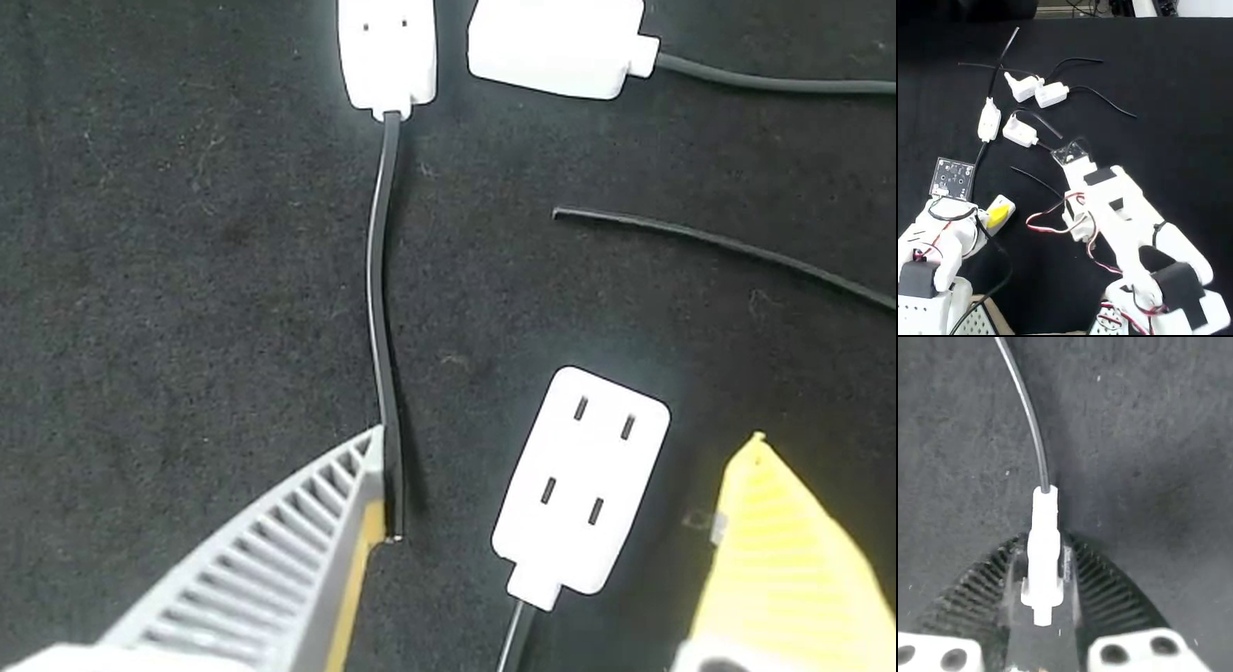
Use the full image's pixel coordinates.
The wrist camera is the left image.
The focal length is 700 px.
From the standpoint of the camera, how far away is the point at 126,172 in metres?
0.220

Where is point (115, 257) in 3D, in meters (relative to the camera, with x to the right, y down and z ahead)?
(-0.100, -0.024, 0.211)

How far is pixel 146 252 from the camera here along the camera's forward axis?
21.1cm

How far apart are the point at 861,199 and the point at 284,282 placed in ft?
0.548

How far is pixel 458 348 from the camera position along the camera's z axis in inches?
7.74

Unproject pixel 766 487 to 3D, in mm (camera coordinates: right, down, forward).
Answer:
(53, 25, 119)

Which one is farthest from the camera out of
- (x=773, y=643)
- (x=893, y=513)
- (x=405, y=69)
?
(x=405, y=69)

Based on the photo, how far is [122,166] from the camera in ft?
0.723

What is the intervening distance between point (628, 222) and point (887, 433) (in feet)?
0.282

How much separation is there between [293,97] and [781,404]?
170 millimetres

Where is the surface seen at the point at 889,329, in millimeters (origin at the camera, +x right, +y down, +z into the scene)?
(118, -1, 192)

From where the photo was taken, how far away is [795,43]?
0.728ft

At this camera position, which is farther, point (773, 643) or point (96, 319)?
point (96, 319)

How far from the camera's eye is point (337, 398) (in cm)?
19.4

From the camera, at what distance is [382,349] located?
19.6 centimetres

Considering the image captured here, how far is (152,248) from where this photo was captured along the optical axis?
8.30 inches

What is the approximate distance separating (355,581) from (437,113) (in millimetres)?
156

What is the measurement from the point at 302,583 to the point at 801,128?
0.197 metres

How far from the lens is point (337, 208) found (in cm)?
21.2

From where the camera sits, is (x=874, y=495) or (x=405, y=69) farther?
(x=405, y=69)

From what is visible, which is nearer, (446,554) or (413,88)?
(446,554)

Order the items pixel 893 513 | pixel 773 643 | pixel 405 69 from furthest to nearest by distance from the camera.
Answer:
pixel 405 69, pixel 893 513, pixel 773 643

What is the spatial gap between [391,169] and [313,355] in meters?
0.060
